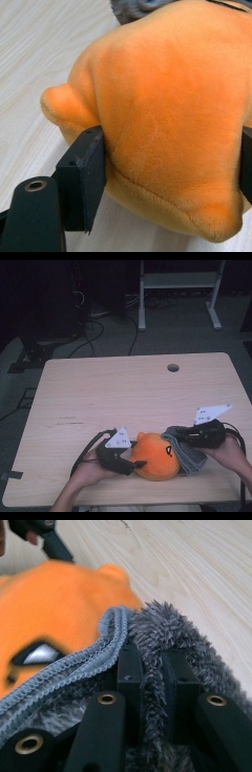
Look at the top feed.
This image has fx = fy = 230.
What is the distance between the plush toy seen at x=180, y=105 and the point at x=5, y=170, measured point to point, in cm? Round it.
roughly 15 cm
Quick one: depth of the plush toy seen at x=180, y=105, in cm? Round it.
8 cm.
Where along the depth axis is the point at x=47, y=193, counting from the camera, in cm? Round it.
Roughly 6 cm from the viewpoint.
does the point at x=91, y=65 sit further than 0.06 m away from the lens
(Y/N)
Y.
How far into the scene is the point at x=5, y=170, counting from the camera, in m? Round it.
0.18 m from the camera.
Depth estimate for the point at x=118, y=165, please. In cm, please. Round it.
Around 9 cm.
